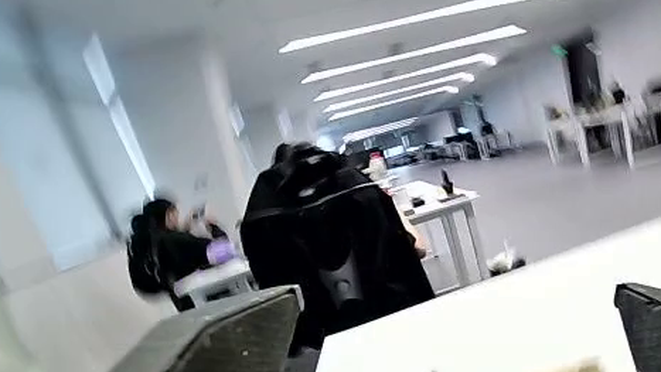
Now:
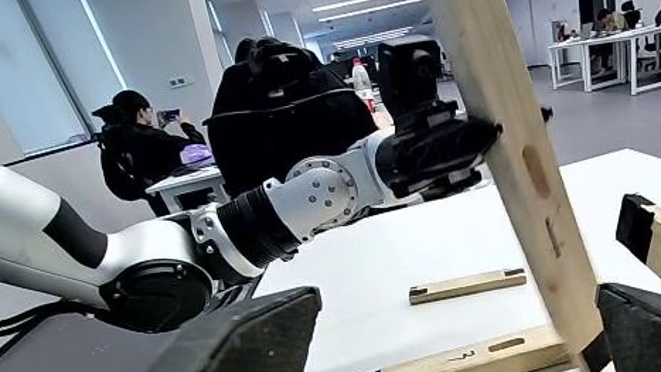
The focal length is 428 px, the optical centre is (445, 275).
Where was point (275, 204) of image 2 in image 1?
moved
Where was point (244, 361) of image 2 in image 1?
on the gripper
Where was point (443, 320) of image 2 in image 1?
out of view
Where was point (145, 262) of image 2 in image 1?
out of view
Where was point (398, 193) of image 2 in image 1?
moved
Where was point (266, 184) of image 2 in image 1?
moved
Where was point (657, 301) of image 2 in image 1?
on the gripper
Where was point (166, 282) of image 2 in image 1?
out of view
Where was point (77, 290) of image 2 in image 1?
out of view
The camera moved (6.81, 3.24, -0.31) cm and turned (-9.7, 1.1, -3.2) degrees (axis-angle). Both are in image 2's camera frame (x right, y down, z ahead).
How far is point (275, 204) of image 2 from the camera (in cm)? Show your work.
Match in image 1: it moved, so can't triangulate
Estimated depth ≈ 33.8 cm
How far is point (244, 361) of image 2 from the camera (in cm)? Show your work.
Match in image 1: it moves with the camera, so can't triangulate
Estimated depth ≈ 6.9 cm
